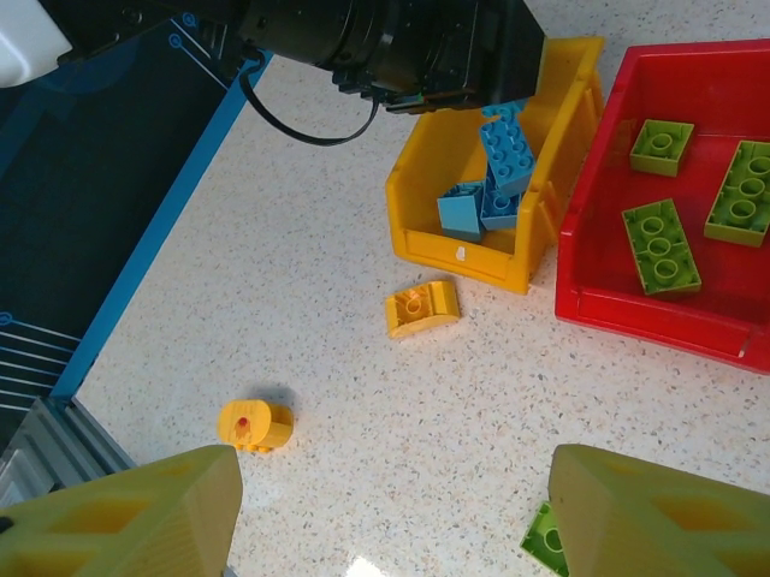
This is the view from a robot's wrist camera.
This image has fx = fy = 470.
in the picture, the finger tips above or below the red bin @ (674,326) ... below
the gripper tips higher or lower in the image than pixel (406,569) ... higher
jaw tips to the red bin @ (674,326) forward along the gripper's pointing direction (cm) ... 16.7
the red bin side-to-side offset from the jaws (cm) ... 16.5 to the right
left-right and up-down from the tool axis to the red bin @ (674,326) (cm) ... 16.5 to the right, then 6.5 down
